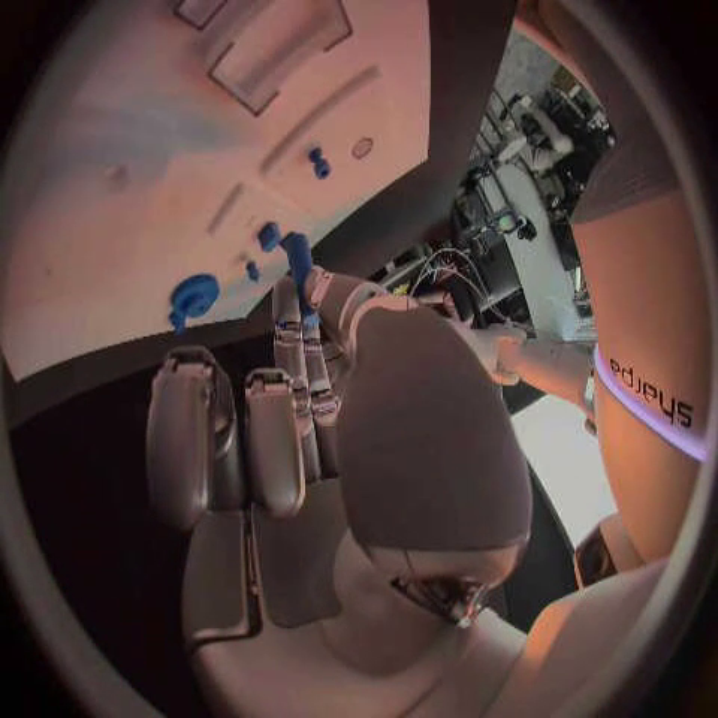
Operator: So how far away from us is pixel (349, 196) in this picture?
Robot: Close to 8.9 in.
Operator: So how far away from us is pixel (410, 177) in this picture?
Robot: Close to 9.8 in.
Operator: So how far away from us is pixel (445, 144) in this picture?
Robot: Close to 8.0 in.
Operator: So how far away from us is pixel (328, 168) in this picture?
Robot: Close to 5.4 in.
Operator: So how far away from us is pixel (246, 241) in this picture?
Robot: Close to 7.4 in.
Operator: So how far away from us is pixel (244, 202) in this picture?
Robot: Close to 5.6 in.
